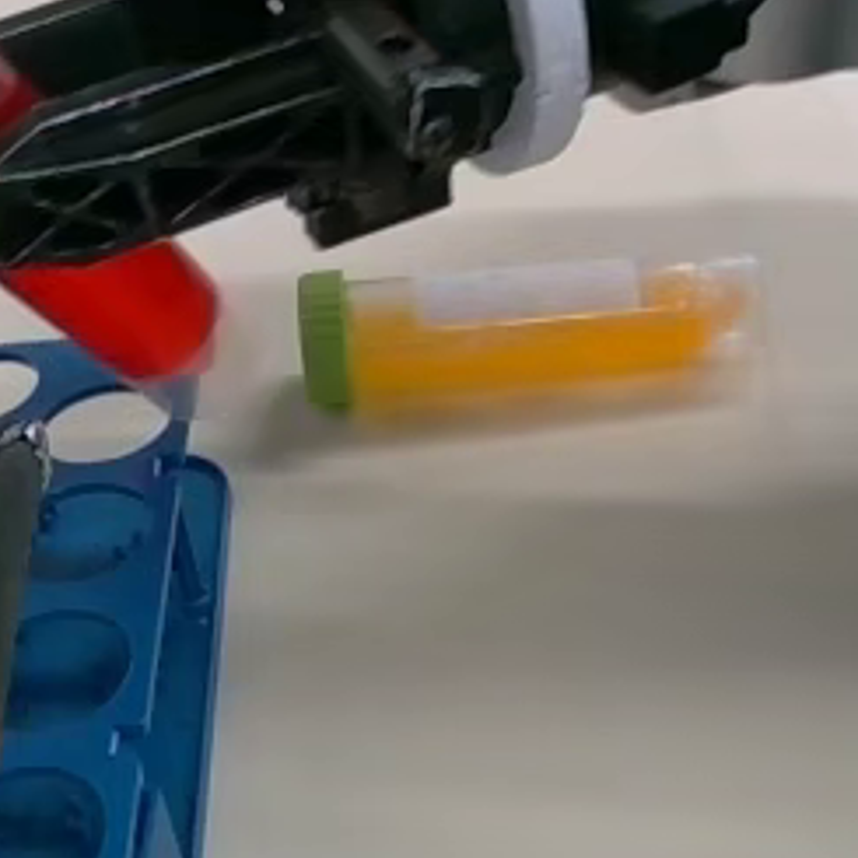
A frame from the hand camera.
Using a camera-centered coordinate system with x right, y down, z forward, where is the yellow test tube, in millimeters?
(32, -18, 353)
